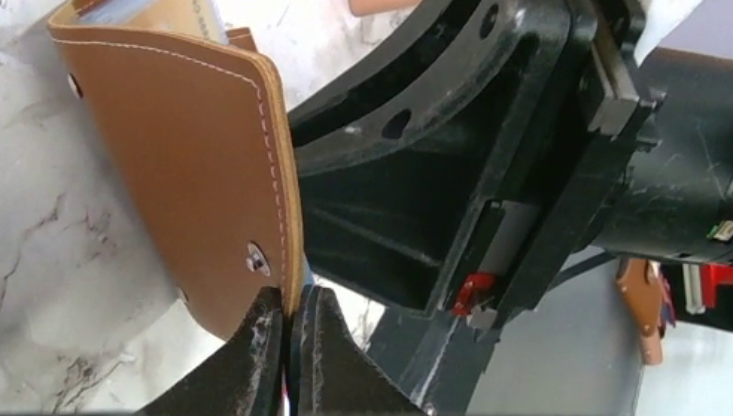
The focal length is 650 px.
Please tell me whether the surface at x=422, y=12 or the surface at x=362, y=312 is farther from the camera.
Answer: surface at x=362, y=312
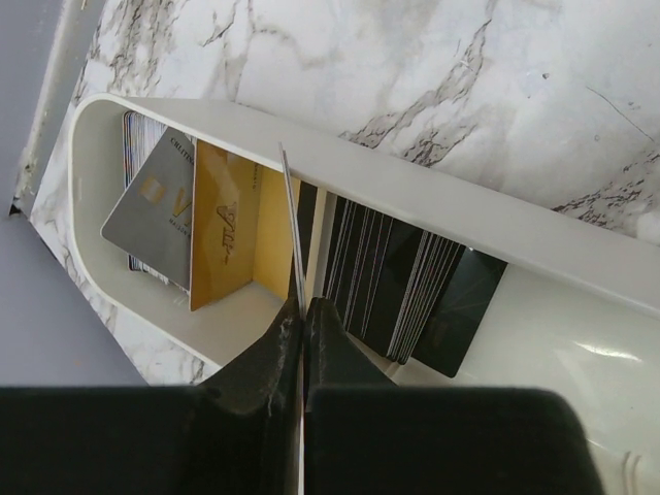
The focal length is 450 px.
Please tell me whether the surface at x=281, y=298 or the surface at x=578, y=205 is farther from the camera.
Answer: surface at x=281, y=298
